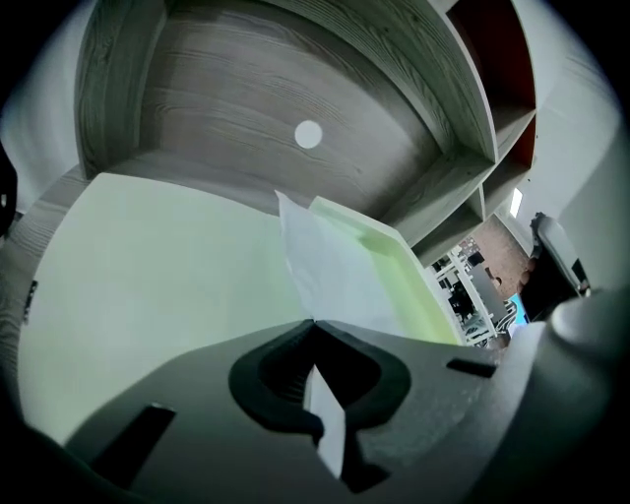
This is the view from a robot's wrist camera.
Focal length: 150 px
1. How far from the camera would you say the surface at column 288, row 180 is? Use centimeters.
28.6 centimeters
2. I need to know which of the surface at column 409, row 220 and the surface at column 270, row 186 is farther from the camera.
the surface at column 409, row 220
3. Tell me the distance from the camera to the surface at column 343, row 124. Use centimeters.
21.3 centimeters
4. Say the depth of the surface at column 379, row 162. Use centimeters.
28.3 centimeters
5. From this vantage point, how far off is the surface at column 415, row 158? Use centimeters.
27.8 centimeters
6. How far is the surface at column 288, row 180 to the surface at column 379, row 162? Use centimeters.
20.1 centimeters
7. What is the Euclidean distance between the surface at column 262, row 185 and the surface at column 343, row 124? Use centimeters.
19.3 centimeters
